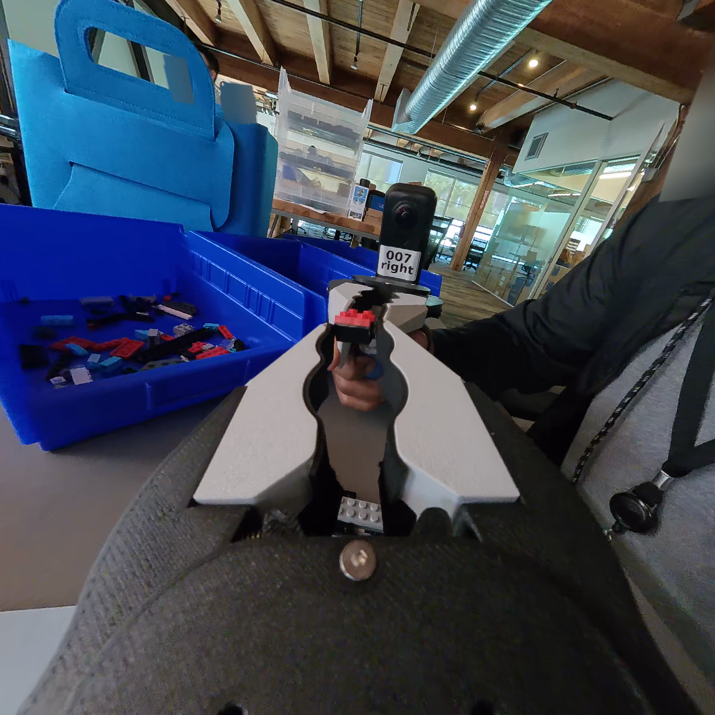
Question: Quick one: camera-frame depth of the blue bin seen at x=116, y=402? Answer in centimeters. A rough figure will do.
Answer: 20 cm, roughly.

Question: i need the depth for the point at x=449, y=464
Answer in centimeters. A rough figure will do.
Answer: I'd say 7 cm.

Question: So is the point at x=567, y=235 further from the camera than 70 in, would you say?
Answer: yes

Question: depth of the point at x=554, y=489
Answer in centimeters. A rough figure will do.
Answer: Around 6 cm.

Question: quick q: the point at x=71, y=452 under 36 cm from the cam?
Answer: yes

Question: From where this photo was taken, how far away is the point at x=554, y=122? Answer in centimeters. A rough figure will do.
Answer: Approximately 500 cm.

